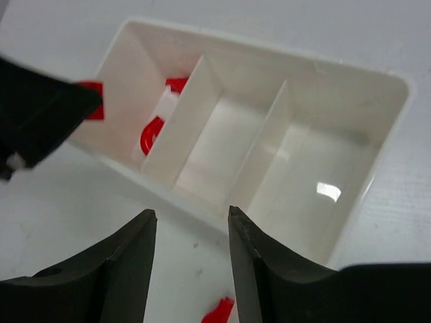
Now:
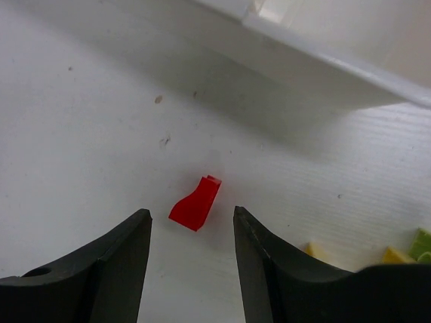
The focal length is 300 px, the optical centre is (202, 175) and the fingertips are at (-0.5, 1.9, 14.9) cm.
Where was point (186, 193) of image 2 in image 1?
[211, 309]
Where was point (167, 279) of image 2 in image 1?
out of view
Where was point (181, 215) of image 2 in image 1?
out of view
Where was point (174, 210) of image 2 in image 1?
[204, 321]
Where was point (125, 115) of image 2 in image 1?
[175, 251]
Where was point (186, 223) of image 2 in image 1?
out of view
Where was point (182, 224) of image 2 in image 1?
out of view
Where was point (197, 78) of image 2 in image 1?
[219, 233]
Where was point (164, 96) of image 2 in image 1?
[199, 243]
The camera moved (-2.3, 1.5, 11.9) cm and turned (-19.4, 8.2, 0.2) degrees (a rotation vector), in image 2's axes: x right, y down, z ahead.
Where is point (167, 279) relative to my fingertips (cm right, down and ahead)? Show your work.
Same point in image 1: out of view, so can't triangulate
Estimated depth ≈ 19.7 cm
Right of the camera = (x − centre x) × depth / focal length = (167 − 202) × 19.7 / 300 = -2.3 cm
Down from the camera = (y − centre y) × depth / focal length = (279 − 175) × 19.7 / 300 = 6.8 cm
Offset = (right, down, depth) − fingertips = (-2.3, 6.8, 19.7) − (-0.5, 1.9, 14.9) = (-1.8, 4.9, 4.8) cm
Between the fingers? no
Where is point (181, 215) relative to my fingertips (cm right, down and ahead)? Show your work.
Same point in image 1: out of view, so can't triangulate
Estimated depth ≈ 17.7 cm
Right of the camera = (x − centre x) × depth / focal length = (181 − 202) × 17.7 / 300 = -1.2 cm
Down from the camera = (y − centre y) × depth / focal length = (215 − 175) × 17.7 / 300 = 2.4 cm
Offset = (right, down, depth) − fingertips = (-1.2, 2.4, 17.7) − (-0.5, 1.9, 14.9) = (-0.7, 0.5, 2.8) cm
Between the fingers? no
